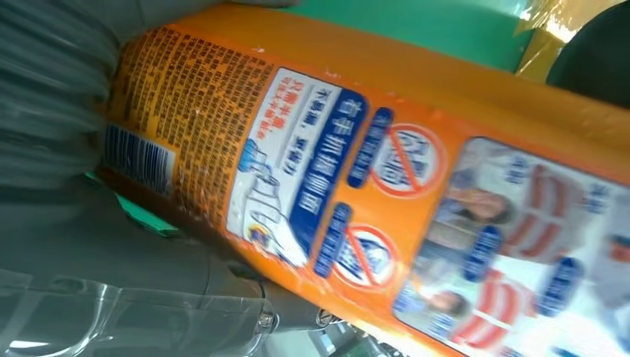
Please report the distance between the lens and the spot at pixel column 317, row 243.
approximately 7.5 centimeters

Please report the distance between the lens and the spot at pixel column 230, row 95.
approximately 7.9 centimeters

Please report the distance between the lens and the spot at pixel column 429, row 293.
approximately 6.6 centimeters

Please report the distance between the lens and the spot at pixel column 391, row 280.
approximately 6.9 centimeters

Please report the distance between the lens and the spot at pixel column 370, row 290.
approximately 7.2 centimeters

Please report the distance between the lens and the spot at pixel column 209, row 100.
approximately 8.0 centimeters

